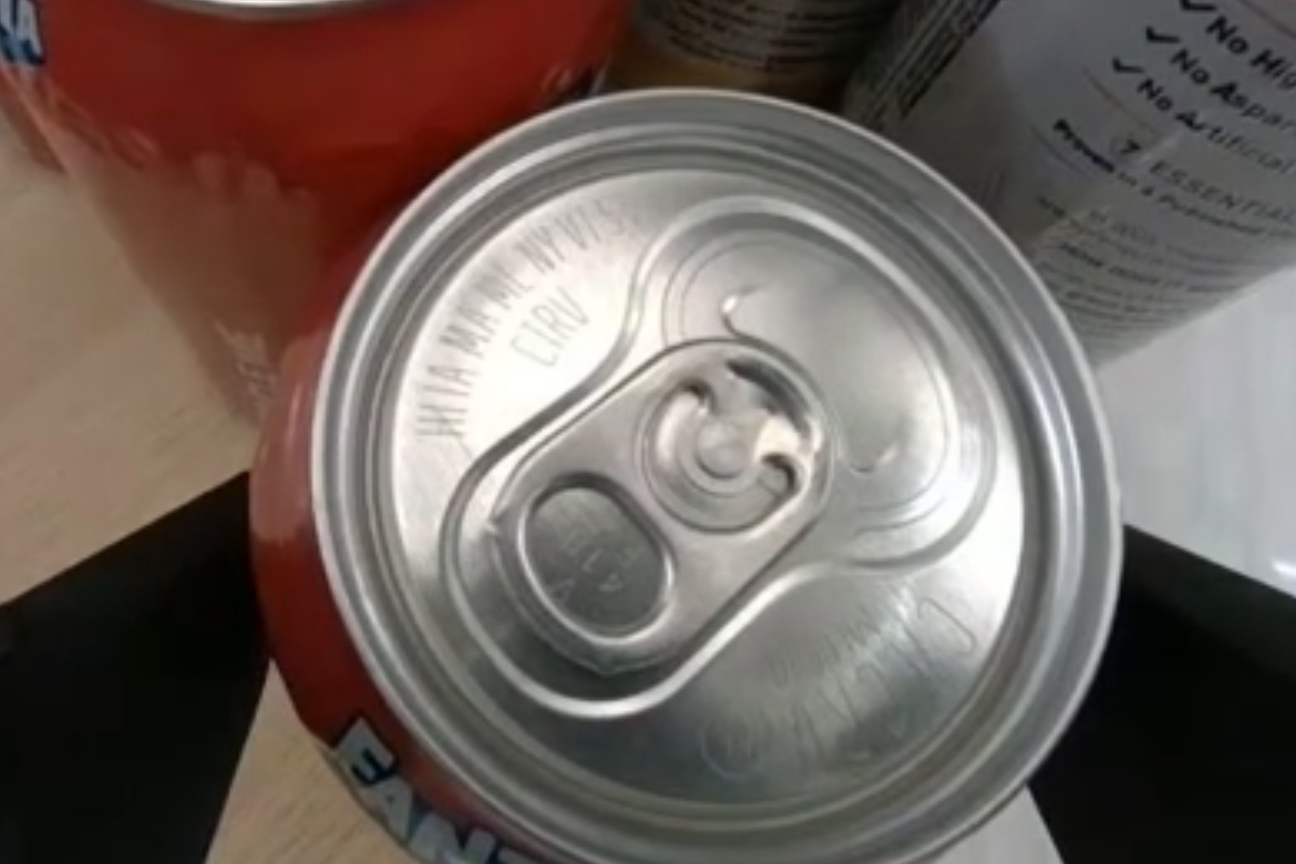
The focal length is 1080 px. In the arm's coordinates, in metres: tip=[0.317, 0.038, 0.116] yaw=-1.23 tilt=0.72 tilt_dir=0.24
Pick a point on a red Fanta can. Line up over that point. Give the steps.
Red Fanta can: at (712, 503)
Where the gripper would land: (604, 517)
Error right in the picture ≈ 0.000 m
Error up in the picture ≈ -0.006 m
Picture right, in the arm's axes = (cos(yaw), sin(yaw)) = (cos(-1.23), sin(-1.23)) = (0.334, -0.942)
Picture up, in the arm's axes = (-sin(yaw), cos(yaw)) = (0.942, 0.334)
Move = error right × picture right + error up × picture up = 0.000 × (0.334, -0.942) + (-0.006) × (0.942, 0.334) = (-0.006, -0.002) m
New position = tip + move = (0.317, 0.038) + (-0.006, -0.002) = (0.311, 0.036) m
Distance to move = √((-0.006)² + (-0.002)²) = 0.006 m
Lined up before moving (within 0.02 m)? 0.006 < 0.02, so yes
